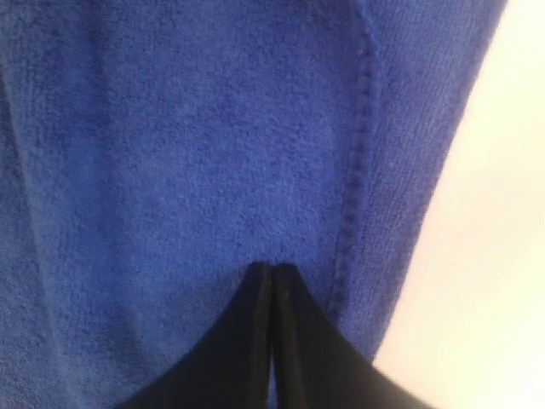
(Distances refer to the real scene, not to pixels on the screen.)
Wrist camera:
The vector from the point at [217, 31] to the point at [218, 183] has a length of 3.8 cm.
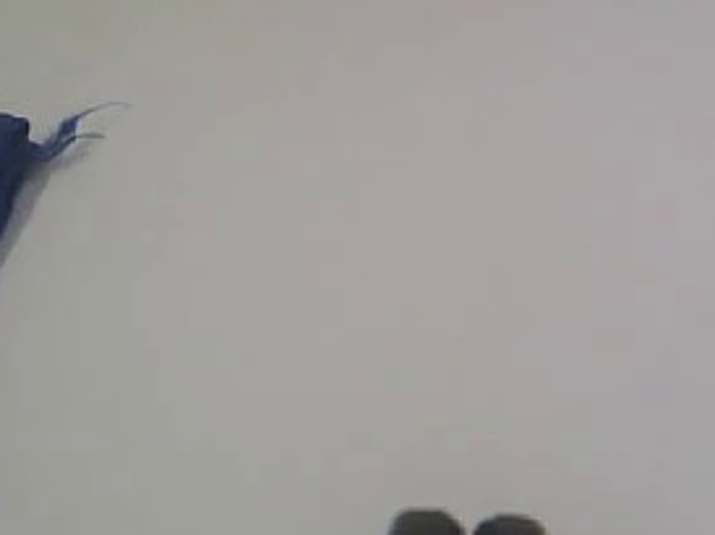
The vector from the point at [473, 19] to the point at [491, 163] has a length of 12.9 cm.
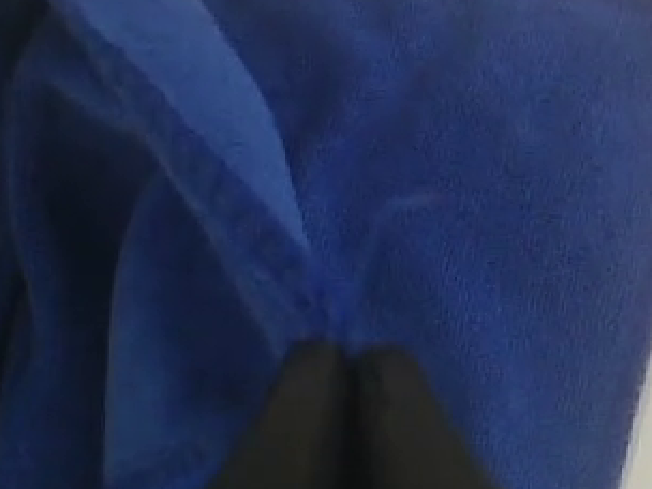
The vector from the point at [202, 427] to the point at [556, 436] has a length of 7.2 cm.
